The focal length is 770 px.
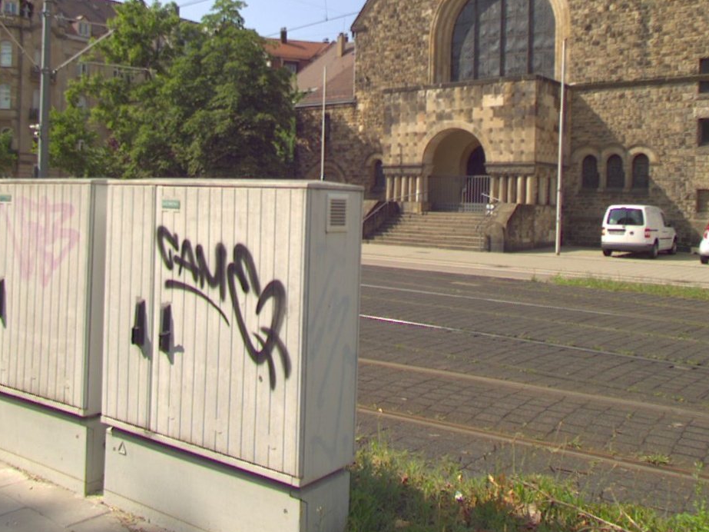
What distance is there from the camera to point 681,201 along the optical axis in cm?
3141

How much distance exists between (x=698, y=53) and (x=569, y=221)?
8166 millimetres

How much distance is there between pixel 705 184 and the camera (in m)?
30.9

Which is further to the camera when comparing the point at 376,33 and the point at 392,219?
the point at 376,33

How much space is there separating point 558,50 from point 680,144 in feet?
22.0

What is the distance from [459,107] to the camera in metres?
32.9

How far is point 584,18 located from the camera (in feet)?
109

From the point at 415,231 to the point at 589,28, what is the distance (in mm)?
11251

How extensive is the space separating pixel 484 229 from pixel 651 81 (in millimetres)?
8927

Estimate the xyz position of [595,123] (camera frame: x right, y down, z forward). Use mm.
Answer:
(10118, -5930, 33182)

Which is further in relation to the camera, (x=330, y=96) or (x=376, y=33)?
(x=330, y=96)

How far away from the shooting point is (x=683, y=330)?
973 centimetres

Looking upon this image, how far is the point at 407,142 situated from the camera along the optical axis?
1359 inches

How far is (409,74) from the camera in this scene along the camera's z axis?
3846 cm

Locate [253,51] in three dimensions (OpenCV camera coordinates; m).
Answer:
(-5.26, -10.85, 38.83)

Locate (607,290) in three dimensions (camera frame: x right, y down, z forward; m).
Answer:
(4.34, 0.37, 13.91)

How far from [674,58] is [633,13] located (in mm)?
2515

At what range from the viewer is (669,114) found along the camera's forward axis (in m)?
31.5

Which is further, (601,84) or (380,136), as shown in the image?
(380,136)

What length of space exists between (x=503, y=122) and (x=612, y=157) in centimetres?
517

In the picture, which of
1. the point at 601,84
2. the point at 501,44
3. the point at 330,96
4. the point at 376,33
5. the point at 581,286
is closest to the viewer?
the point at 581,286

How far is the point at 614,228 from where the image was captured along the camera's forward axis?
27930mm

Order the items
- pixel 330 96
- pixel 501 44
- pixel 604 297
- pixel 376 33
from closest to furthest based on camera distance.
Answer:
pixel 604 297 → pixel 501 44 → pixel 376 33 → pixel 330 96
